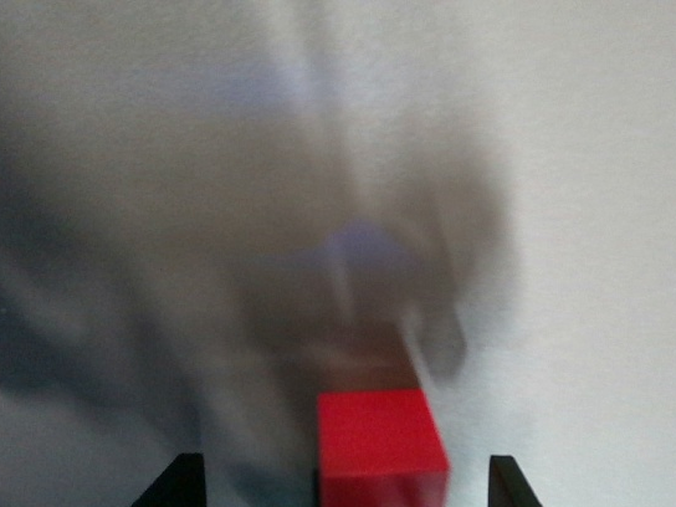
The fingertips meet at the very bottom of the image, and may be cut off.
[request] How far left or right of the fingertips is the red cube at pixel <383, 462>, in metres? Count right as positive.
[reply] 0.012
